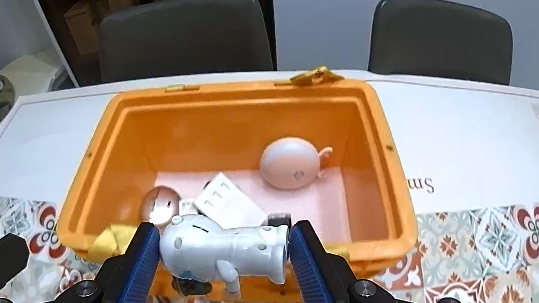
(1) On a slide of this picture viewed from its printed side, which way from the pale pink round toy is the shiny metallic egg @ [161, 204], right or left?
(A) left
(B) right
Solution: A
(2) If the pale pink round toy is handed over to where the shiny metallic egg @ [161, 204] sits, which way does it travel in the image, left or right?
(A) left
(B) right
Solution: A
